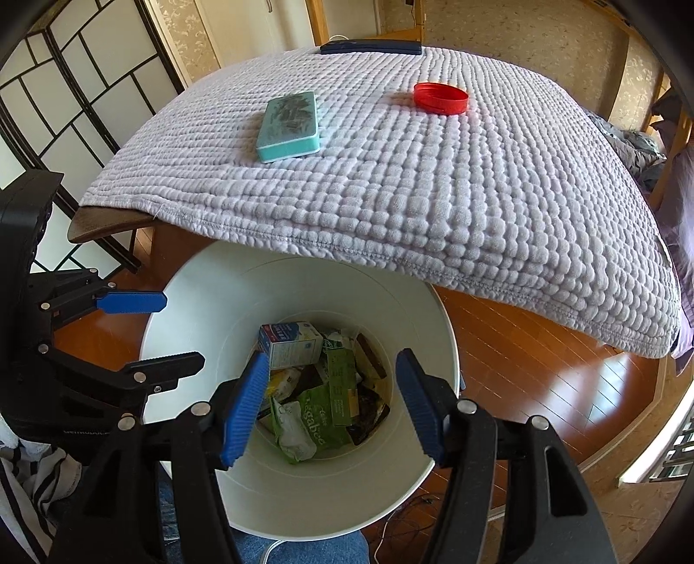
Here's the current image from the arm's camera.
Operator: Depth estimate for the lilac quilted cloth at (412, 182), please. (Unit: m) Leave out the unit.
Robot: 0.13
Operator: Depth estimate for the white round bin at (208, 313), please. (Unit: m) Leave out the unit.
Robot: 0.27
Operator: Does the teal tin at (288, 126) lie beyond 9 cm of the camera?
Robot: Yes.
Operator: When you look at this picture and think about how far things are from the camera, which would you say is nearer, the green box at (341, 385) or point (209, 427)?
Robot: point (209, 427)
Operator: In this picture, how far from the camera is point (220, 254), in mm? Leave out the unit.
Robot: 240
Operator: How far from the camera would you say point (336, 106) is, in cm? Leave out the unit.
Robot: 18
